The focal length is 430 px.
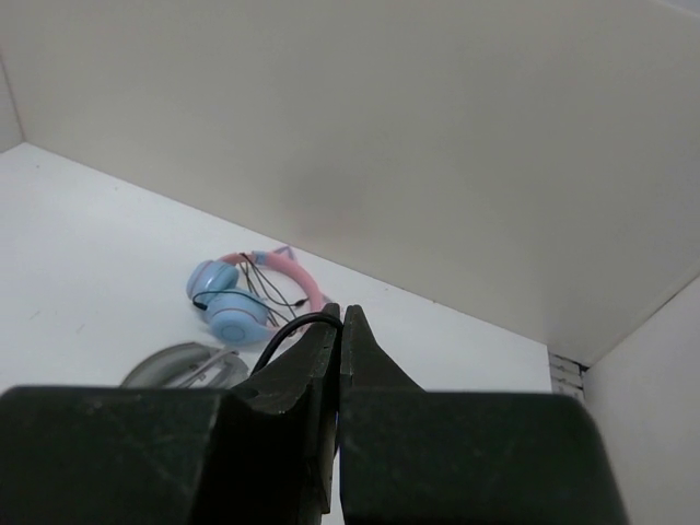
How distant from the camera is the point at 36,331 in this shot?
22.59 inches

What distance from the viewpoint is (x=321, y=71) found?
1.955 ft

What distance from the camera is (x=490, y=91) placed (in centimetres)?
55.6

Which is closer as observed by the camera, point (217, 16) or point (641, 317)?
point (217, 16)

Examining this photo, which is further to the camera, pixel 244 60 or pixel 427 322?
pixel 427 322

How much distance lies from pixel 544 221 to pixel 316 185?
0.367 metres

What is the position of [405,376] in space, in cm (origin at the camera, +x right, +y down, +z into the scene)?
(0.9, 2.3, 8.3)

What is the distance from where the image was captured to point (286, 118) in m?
0.656

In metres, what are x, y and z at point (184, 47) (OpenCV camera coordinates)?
(-0.257, -0.311, 0.625)

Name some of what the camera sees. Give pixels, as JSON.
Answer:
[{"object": "cable", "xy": [282, 331]}]

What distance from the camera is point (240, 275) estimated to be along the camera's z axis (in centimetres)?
72.7

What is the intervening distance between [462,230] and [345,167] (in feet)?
0.708

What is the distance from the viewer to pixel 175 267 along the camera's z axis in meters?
0.715

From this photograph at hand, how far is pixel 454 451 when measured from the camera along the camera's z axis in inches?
1.21

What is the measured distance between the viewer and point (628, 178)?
583 millimetres

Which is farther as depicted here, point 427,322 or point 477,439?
point 427,322

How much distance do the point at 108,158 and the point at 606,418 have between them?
1.014 meters

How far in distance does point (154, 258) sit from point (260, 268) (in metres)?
0.175
